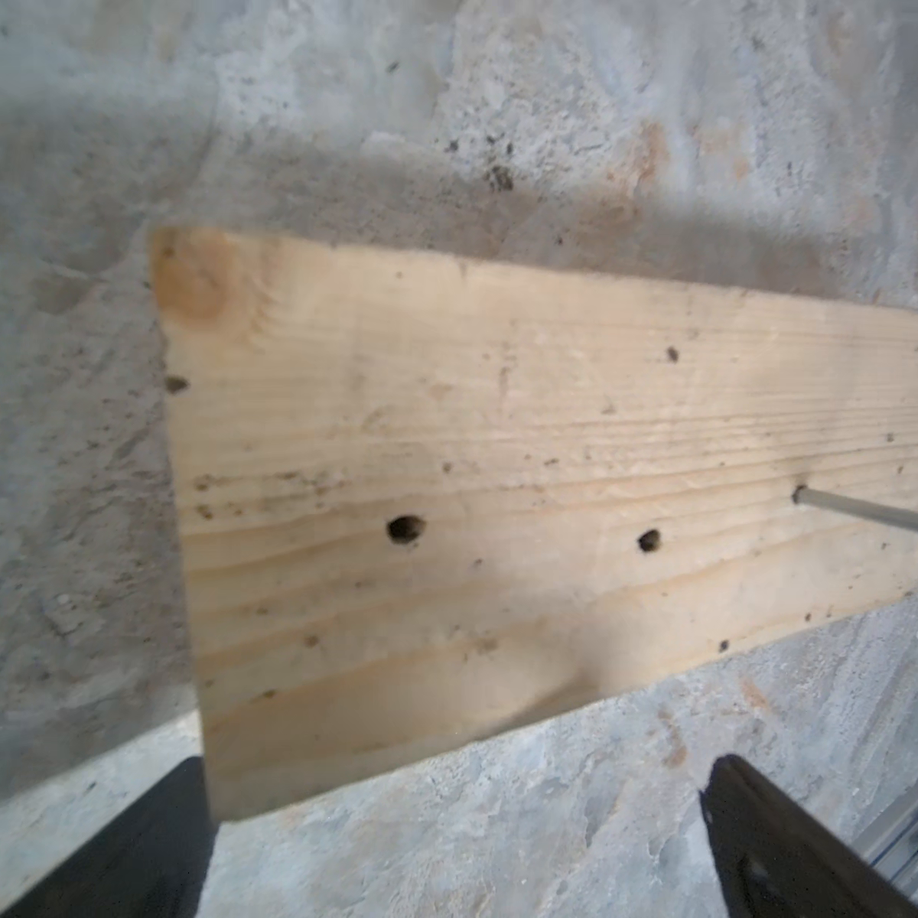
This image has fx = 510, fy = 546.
> Where is the pale wooden board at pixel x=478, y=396 left-right relative to the gripper fingers, and how far (millimetres)? Just the number. Use signs: + is left.
-2
> In the approach direction, what's the distance between the fingertips and the pale wooden board (millimetres)? Just the number.
13
> Looking through the gripper camera, what's the vertical distance between the gripper's aim line and the pale wooden board (millimetres)? Just the number. Count down as positive.
-63
